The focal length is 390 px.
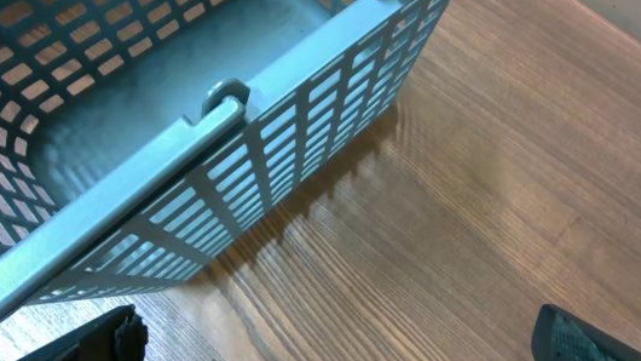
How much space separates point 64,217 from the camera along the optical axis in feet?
0.436

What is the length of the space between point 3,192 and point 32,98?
121mm

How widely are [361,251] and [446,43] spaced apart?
307 mm

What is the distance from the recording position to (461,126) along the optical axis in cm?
47.3

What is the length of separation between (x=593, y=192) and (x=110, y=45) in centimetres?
55.9

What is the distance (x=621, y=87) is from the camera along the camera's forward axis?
49.9 centimetres

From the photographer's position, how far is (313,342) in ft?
1.250

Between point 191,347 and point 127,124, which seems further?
point 127,124

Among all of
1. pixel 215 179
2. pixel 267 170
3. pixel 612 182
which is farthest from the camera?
pixel 612 182

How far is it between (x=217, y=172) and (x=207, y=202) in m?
0.030

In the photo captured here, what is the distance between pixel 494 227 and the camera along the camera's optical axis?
0.426 meters

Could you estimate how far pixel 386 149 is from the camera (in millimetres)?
459

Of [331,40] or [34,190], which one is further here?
[34,190]

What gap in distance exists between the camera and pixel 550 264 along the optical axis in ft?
1.349

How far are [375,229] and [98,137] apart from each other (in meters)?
0.311

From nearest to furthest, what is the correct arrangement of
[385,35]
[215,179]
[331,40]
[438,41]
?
1. [331,40]
2. [215,179]
3. [385,35]
4. [438,41]

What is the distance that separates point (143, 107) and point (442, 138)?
34.3 cm

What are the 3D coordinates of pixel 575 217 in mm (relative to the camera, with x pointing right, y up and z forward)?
(291, -42, 431)

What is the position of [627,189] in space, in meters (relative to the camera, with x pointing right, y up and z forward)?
(0.365, -0.011, 0.445)

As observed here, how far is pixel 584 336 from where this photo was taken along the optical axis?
0.072 metres

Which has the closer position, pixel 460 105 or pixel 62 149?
pixel 62 149

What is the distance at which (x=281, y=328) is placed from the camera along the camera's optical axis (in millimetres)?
385

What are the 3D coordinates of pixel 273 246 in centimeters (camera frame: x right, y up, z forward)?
(-4.8, -7.0, 41.5)
